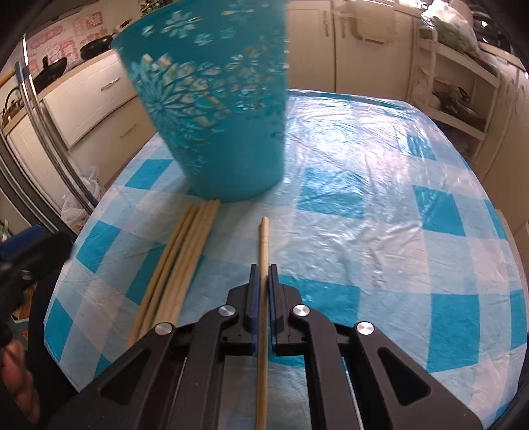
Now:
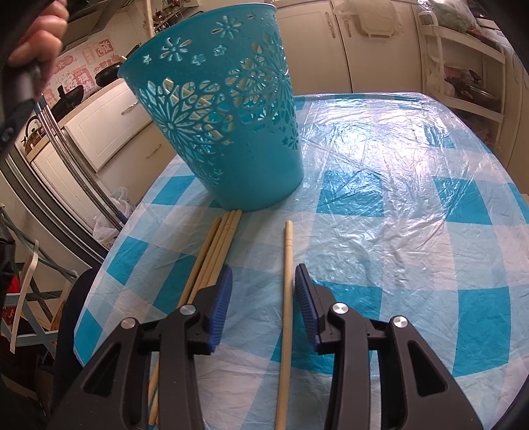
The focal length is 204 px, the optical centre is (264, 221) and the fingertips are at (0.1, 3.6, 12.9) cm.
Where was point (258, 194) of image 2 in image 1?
[239, 186]
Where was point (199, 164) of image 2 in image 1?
[183, 150]
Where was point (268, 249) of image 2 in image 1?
[248, 243]
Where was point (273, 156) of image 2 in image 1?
[259, 148]
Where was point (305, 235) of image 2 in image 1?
[286, 230]
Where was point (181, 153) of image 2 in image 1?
[165, 136]
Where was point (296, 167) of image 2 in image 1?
[279, 161]
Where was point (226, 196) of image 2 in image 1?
[205, 185]
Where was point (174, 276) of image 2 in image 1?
[148, 266]
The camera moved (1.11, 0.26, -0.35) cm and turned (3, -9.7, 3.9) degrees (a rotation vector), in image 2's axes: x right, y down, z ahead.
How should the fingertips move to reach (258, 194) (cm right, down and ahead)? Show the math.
Same point in image 1: (239, 186)
Lens distortion: small
Corrected for the turn = (239, 186) rotated by (-3, 9.7, -3.9) degrees = (272, 198)
Disparity in x = 272 − 258 = 14 px
Pixels from centre = 272 − 264 = 8 px
Depth = (focal length × move right − pixels from centre × move ahead) ÷ disparity = (204 × 1.11 − 8 × (-0.35)) ÷ 14 = (226.44 − (-2.8)) ÷ 14 = 229.24 ÷ 14 = 16.4 cm
Right of the camera = (x − centre x) × depth ÷ focal length = (258 − 264) × 16.4 ÷ 204 = -0.5 cm
Down from the camera = (y − centre y) × depth ÷ focal length = (194 − 221) × 16.4 ÷ 204 = -2.2 cm
Offset = (right, down, depth) − fingertips = (-0.5, -2.2, 16.4) − (0.1, 3.6, 12.9) = (-0.6, -5.8, 3.5) cm
Between the fingers? no
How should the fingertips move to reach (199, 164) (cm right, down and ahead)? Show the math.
Same point in image 1: (183, 150)
Lens distortion: too large to triangulate
Depth ≈ 14.6 cm
Right of the camera ≈ -4.9 cm
Down from the camera ≈ -4.3 cm
Offset = (right, down, depth) − fingertips = (-4.9, -4.3, 14.6) − (0.1, 3.6, 12.9) = (-5.0, -7.9, 1.7) cm
Between the fingers? no
